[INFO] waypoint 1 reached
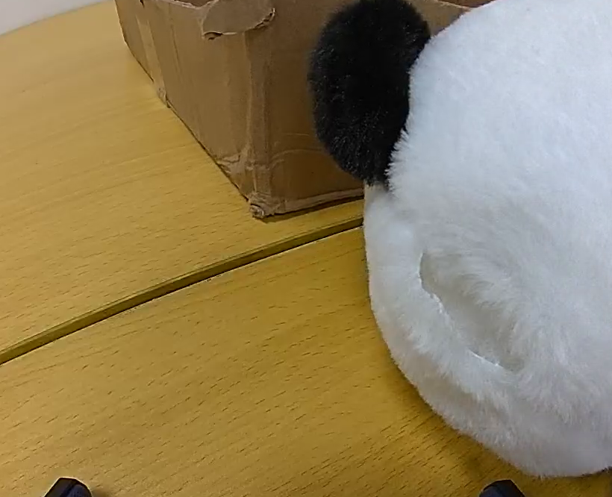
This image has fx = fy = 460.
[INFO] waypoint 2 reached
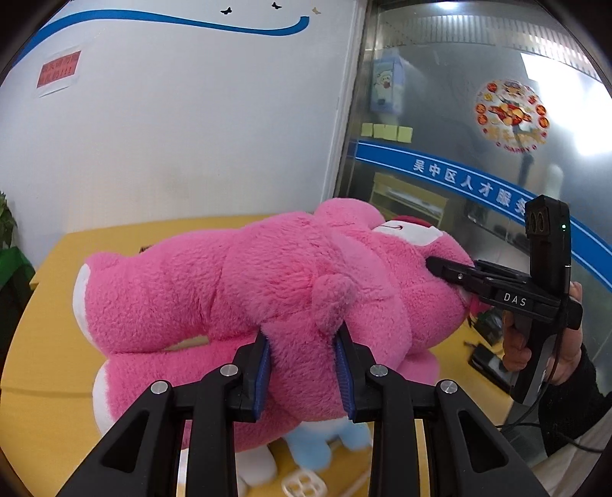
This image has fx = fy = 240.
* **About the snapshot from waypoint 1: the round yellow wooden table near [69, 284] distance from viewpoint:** 0.17 metres.
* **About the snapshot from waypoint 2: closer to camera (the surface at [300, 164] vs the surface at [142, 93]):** The surface at [142, 93].
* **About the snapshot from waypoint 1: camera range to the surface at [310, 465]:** 0.12 metres.
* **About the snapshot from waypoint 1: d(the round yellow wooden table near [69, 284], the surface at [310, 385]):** 0.10 metres.
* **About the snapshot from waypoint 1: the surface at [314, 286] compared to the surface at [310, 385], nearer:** The surface at [310, 385].
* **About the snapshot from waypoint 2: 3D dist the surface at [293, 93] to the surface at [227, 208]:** 0.62 metres.
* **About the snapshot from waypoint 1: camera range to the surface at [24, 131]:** 0.28 metres.
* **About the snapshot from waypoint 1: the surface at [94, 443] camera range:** 0.12 metres.
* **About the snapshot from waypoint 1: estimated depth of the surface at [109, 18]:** 0.56 metres.
